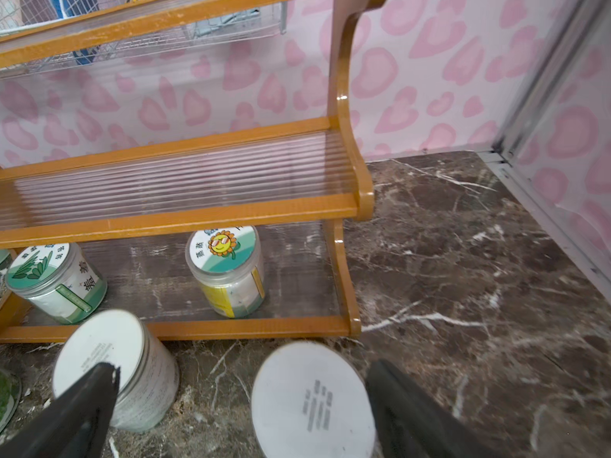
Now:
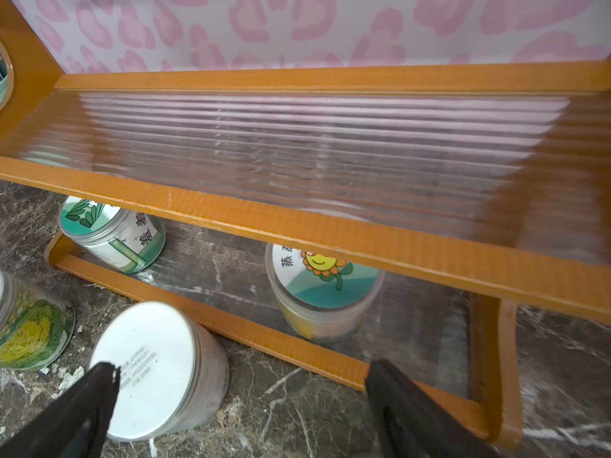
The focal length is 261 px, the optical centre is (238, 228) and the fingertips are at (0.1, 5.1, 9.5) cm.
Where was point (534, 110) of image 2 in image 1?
[320, 138]
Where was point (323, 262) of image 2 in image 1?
[222, 247]
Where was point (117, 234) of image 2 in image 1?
[64, 280]
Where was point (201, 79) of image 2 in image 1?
[123, 154]
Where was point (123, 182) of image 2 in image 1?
[69, 225]
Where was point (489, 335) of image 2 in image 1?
[336, 270]
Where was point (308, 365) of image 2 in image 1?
[235, 333]
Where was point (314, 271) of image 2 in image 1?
[218, 254]
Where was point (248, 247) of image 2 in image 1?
[180, 273]
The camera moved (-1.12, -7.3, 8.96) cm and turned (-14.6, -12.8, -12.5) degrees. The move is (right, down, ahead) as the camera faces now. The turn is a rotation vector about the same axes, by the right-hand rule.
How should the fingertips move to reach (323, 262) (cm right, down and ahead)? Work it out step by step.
Same point in image 1: (222, 247)
Lens distortion: small
Corrected for the turn = (222, 247) rotated by (14.6, 12.8, 12.5) degrees = (284, 183)
Shift in y = 183 - 262 = -79 px
Pixels from centre = 183 - 228 = -45 px
Depth = (focal length * move down - pixels from centre * move ahead) / shift = (261 * (-7.3) - (-45) * 8.96) / (-79) = (-1905.3 - (-403.2)) / (-79) = -1502.1 / (-79) = 19.0 cm
Right of the camera ~ 6.2 cm
Down from the camera ~ 2.3 cm
Offset = (right, down, depth) - fingertips = (6.2, 2.3, 19.0) - (0.1, 5.1, 9.5) = (6.1, -2.8, 9.5) cm
Is that point where the fingertips would close? no
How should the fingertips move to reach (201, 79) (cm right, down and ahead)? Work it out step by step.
Same point in image 1: (123, 154)
Lens distortion: small, but non-square pixels can throw off triangulation
Depth by eye ~ 24.3 cm
Right of the camera ~ -3.5 cm
Down from the camera ~ -13.0 cm
Offset = (right, down, depth) - fingertips = (-3.5, -13.0, 24.3) - (0.1, 5.1, 9.5) = (-3.6, -18.1, 14.8) cm
Is that point where the fingertips would close? no
